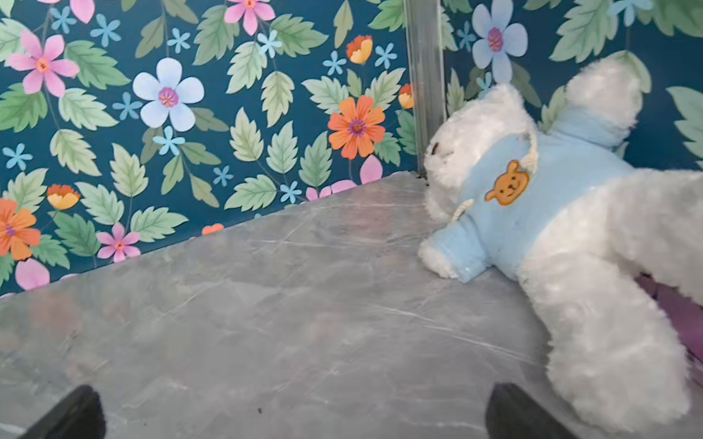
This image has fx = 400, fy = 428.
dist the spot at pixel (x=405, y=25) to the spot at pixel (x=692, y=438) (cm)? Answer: Approximately 45.0 centimetres.
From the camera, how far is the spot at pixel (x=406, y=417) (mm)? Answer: Approximately 286 millimetres.
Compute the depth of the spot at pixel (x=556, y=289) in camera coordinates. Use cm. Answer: Approximately 30.7 centimetres.
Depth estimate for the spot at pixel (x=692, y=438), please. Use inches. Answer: Approximately 10.4 inches.
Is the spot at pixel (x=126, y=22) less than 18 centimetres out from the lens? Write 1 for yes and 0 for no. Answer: 0
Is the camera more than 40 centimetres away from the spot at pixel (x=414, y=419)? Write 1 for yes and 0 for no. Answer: 0
